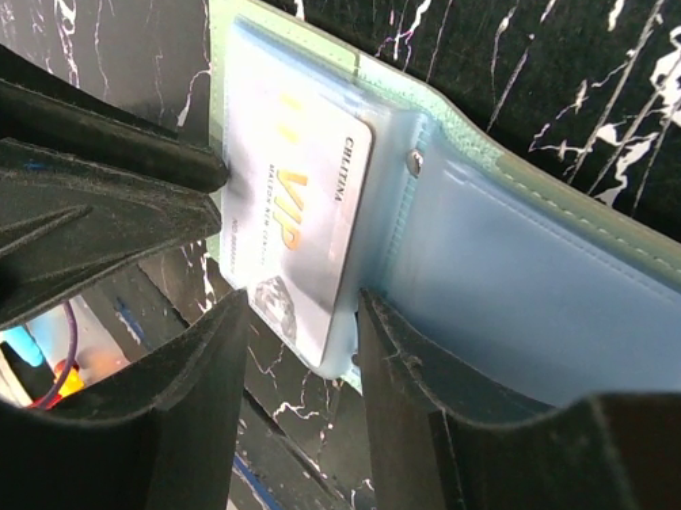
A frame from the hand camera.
So how far away from us is the spot at column 149, row 331 in this picture in cm? Round it.
Answer:
35 cm
So how far away from us is the spot at column 189, row 270 in this picture in cm? Round it.
Answer:
25 cm
So how far away from us is the spot at column 503, row 376 in this picture in cm? Round it.
Answer:
11 cm
So how far away from us is the spot at column 531, row 231 in this picture in cm? Round it.
Answer:
10 cm
